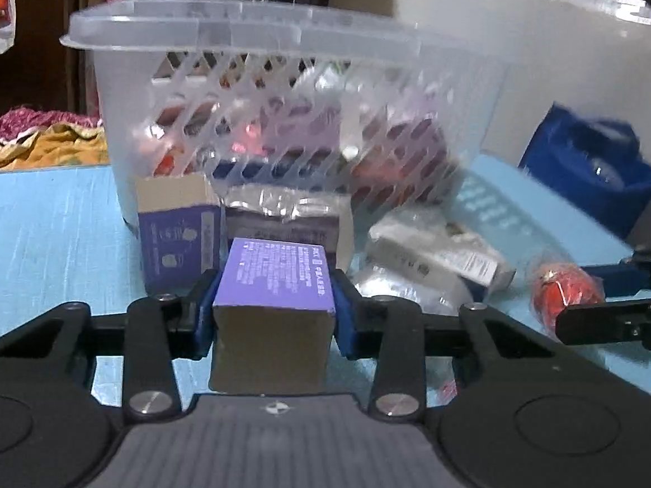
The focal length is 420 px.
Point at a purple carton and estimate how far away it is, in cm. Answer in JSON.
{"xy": [274, 306], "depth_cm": 11.1}
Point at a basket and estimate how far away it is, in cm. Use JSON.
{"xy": [371, 109], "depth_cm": 22.6}
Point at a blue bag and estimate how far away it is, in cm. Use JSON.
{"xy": [591, 162], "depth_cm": 56.4}
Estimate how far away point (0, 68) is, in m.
1.82
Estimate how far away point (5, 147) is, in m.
0.85
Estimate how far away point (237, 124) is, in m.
0.21
